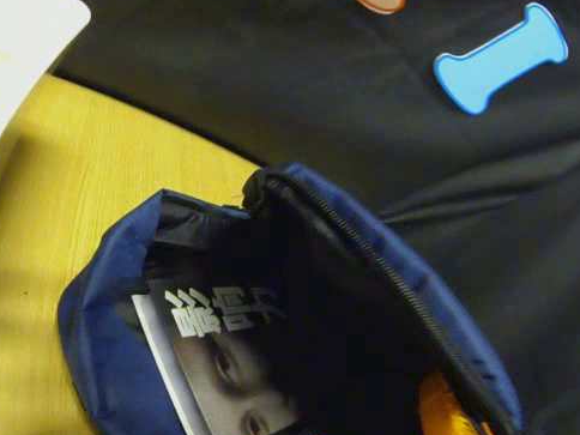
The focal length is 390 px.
which nearer the blue schoolbag at pixel (122, 394) vs the surface at (352, 40): blue schoolbag at pixel (122, 394)
which nearer the surface at (61, 345) vs the surface at (285, 91): surface at (61, 345)
which nearer the surface at (503, 94) vs the surface at (201, 59): surface at (201, 59)
